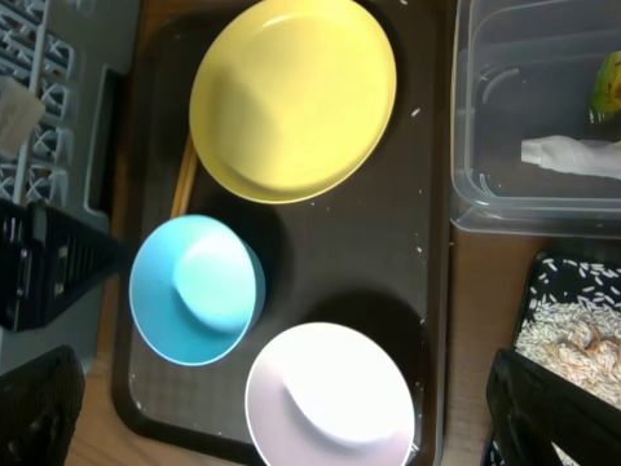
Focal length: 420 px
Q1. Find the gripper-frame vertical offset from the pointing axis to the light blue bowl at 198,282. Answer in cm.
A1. In the gripper frame, the vertical correction needed to align with the light blue bowl at 198,282 is 13.0 cm down.

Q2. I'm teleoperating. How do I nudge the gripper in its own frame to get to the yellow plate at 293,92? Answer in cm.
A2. In the end effector's own frame, reaching the yellow plate at 293,92 takes a move of 1.0 cm to the right, 2.9 cm up and 31.3 cm forward.

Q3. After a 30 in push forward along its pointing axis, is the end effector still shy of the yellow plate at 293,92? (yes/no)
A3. No.

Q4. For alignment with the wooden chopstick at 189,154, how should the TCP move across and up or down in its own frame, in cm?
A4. The sideways and vertical offset from the gripper's axis to the wooden chopstick at 189,154 is 8.8 cm to the left and 2.8 cm down.

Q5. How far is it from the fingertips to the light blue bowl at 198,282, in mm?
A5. The distance from the fingertips to the light blue bowl at 198,282 is 297 mm.

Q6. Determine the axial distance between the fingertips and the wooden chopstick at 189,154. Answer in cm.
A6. The along-axis distance from the fingertips to the wooden chopstick at 189,154 works out to 32.1 cm.

